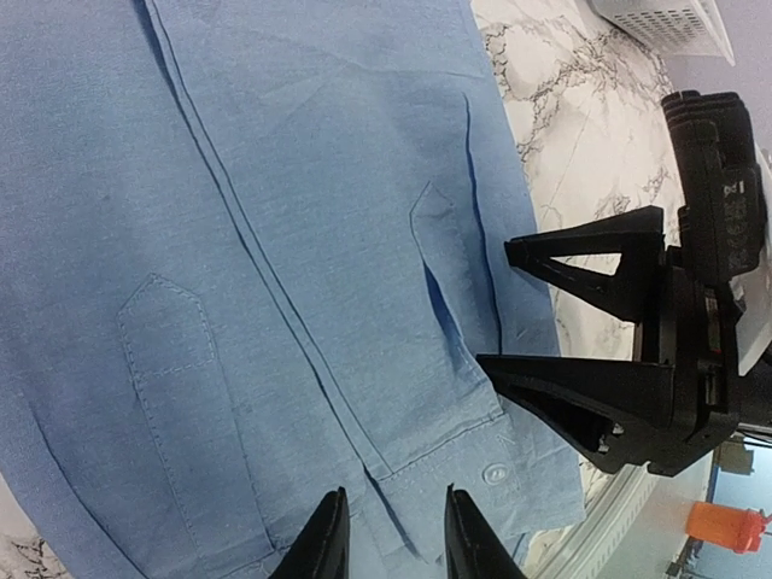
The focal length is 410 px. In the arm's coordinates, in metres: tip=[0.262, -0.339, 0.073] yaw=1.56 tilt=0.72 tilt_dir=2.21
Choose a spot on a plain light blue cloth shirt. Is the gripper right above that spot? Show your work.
Plain light blue cloth shirt: at (263, 198)
Where the gripper would land: (307, 442)
Error right in the image: about -0.015 m
Error up in the image: about 0.086 m
Image right, in the arm's axes = (cos(yaw), sin(yaw)) = (cos(1.56), sin(1.56)) = (0.011, 1.000)
Image up, in the arm's axes = (-sin(yaw), cos(yaw)) = (-1.000, 0.011)
Move = error right * image right + error up * image up = -0.015 * (0.011, 1.000) + 0.086 * (-1.000, 0.011) = (-0.086, -0.014) m
Target = tip + move = (0.262, -0.339) + (-0.086, -0.014) = (0.176, -0.353) m
Distance to move = sqrt((-0.086)^2 + (-0.014)^2) = 0.087 m
Lined up (within 0.02 m)? 0.087 >= 0.02, so no
